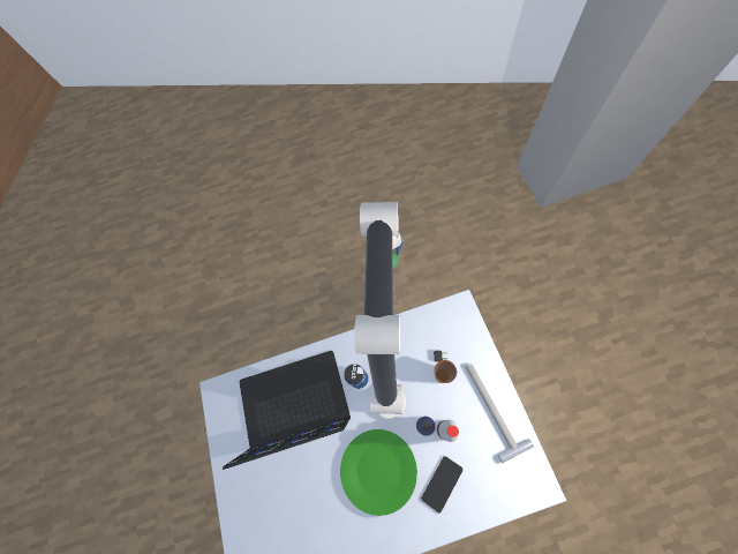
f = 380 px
the jar at (355, 376) z distance from camera	116.8 centimetres
greater camera distance (the plate at (378, 472), pixel (150, 362))	pixel (150, 362)
d(the phone at (442, 484), the laptop at (292, 406))	53.8 centimetres
estimated depth of the phone at (442, 484)	115.8 centimetres
